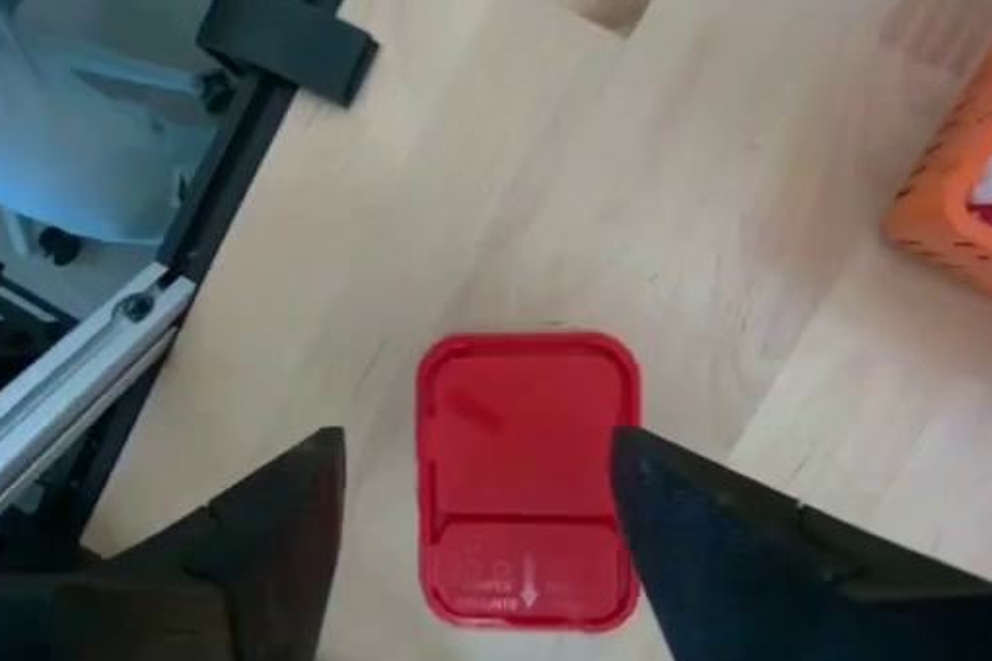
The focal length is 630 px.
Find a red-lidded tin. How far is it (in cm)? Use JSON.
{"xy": [530, 475], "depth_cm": 13.1}
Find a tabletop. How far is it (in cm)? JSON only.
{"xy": [724, 243], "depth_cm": 20.1}
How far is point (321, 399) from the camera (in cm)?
22.1
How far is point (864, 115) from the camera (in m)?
0.19
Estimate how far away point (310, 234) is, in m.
0.22
